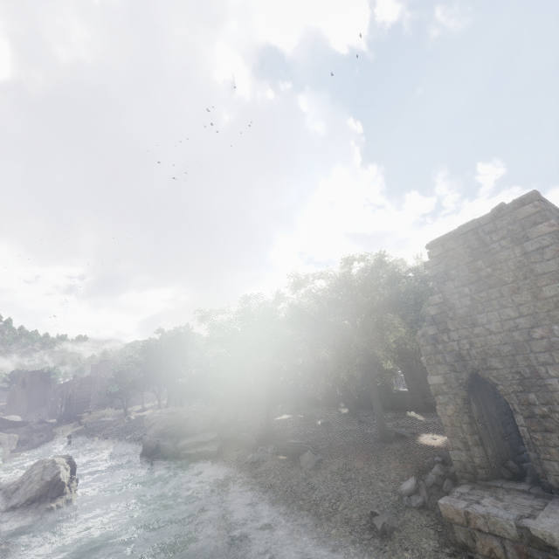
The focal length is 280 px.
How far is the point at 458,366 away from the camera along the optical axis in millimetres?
11586

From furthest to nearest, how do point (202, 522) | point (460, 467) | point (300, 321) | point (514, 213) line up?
1. point (300, 321)
2. point (202, 522)
3. point (460, 467)
4. point (514, 213)

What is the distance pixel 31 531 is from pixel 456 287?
2473 centimetres

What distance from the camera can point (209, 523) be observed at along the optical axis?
45.3 feet

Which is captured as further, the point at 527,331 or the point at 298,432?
the point at 298,432

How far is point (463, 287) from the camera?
11.7 meters

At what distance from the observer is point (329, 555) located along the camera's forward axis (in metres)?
10.2

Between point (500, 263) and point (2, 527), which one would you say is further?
point (2, 527)

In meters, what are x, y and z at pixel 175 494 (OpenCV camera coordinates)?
(-6.75, 13.93, 18.08)

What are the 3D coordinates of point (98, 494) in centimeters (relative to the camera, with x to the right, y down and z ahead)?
(-1310, 1556, 2020)

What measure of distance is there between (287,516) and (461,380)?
32.3ft

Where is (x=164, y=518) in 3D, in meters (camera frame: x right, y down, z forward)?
(-6.40, 13.30, 15.56)

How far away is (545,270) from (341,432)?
1688cm

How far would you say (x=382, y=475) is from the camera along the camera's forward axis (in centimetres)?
1384

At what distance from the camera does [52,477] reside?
1692cm

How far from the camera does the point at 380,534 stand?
10.3m

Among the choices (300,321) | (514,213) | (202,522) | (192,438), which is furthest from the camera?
(192,438)

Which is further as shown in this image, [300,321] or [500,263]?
[300,321]

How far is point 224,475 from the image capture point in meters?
18.6

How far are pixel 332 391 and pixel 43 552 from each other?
28.4 meters

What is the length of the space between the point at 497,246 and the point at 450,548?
10.6 meters

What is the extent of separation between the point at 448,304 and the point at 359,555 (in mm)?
9993

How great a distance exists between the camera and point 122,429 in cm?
3609
